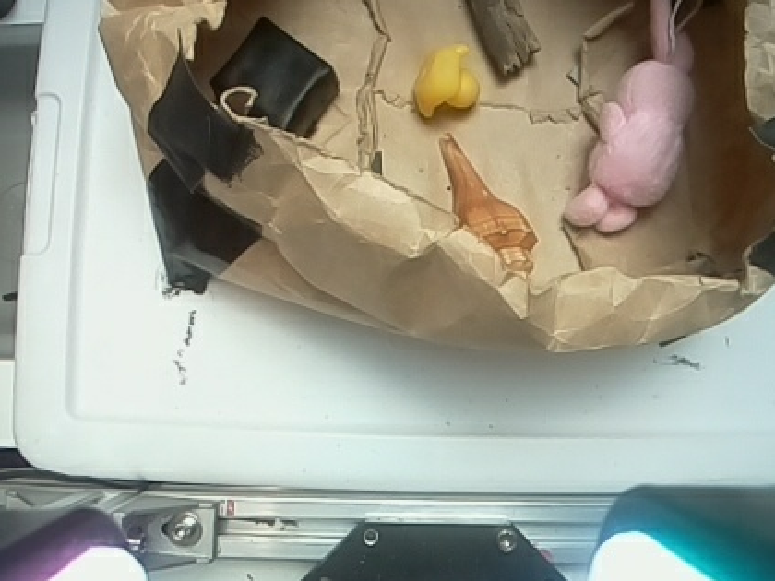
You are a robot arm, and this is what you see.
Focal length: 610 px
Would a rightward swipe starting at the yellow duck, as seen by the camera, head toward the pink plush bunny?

yes

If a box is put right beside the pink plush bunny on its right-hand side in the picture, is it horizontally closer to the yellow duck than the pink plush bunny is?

no

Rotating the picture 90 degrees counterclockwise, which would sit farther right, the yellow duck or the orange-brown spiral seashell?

the orange-brown spiral seashell

